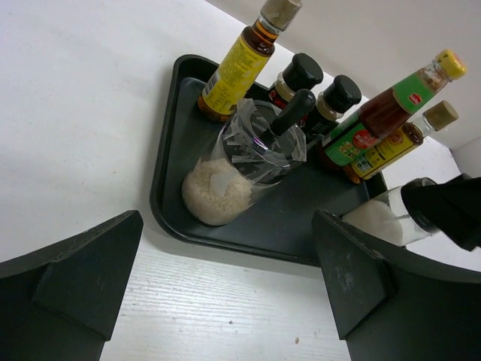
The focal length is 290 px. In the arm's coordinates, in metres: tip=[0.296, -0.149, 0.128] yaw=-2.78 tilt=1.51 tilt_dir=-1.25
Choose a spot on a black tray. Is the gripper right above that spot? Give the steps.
Black tray: pixel (273, 229)
Spot straight below the gripper: (153, 278)
Error right in the picture ~ 0.118 m
Error up in the picture ~ 0.070 m
Picture right, in the arm's axes = (cos(yaw), sin(yaw)) = (cos(-2.78), sin(-2.78)) = (-0.935, -0.354)
Picture up, in the arm's axes = (-sin(yaw), cos(yaw)) = (0.354, -0.935)
Move = error right * picture right + error up * picture up = 0.118 * (-0.935, -0.354) + 0.070 * (0.354, -0.935) = (-0.086, -0.107) m
Target = tip + move = (0.296, -0.149) + (-0.086, -0.107) = (0.210, -0.256) m
Distance to move = sqrt((-0.086)**2 + (-0.107)**2) = 0.137 m
Lined up (within 0.02 m)? 0.137 >= 0.02, so no
